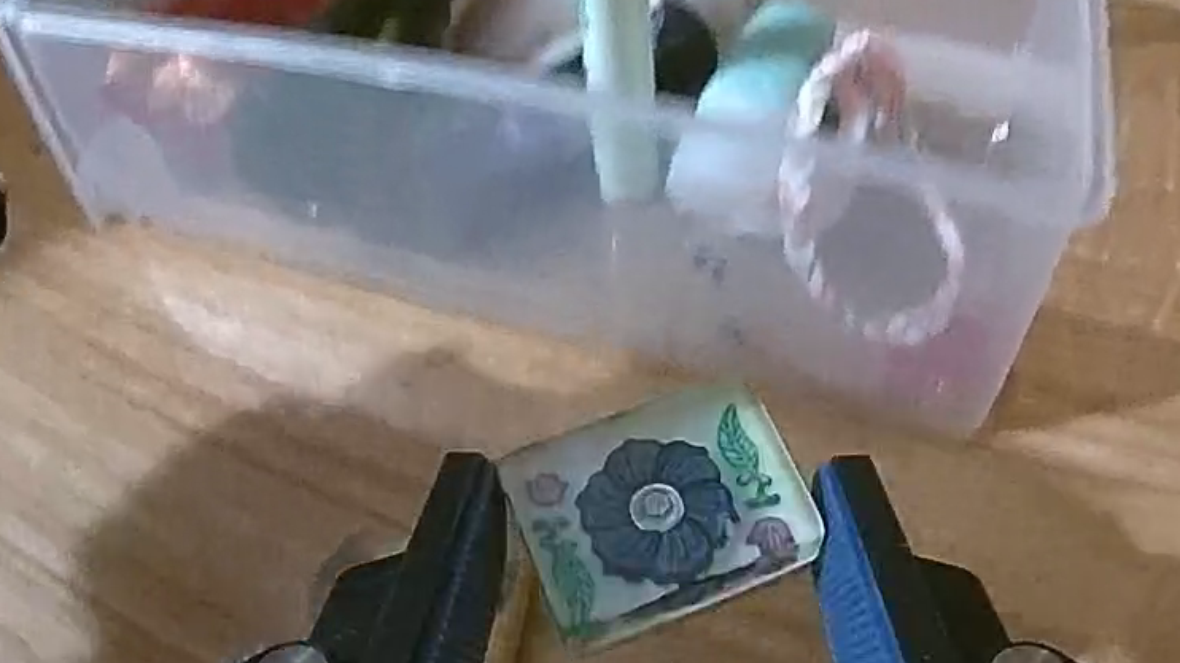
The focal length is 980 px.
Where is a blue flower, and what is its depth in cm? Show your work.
Position in the image: (652, 511)
Edges: (623, 444), (691, 581)
Size in the image = √((691 - 623)² + (581 - 444)²) = 153 px
True size ≈ 1.9 cm
Depth = focal length × true size / size in the image = 980 × 1.9 / 153 = 12.2 cm
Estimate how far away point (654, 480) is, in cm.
11.8
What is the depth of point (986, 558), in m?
0.18
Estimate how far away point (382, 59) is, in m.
0.18
